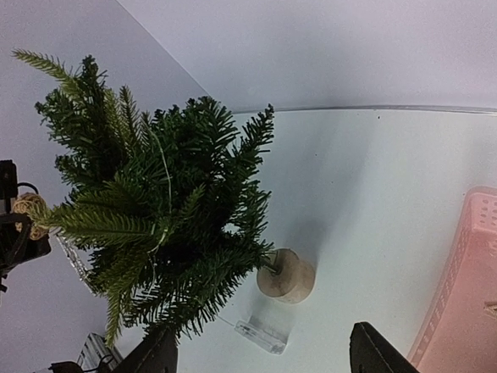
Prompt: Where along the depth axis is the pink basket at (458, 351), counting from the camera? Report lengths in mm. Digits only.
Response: 254

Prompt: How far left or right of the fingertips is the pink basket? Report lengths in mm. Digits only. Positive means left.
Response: -228

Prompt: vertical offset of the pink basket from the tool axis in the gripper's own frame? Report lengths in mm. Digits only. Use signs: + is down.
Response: +190

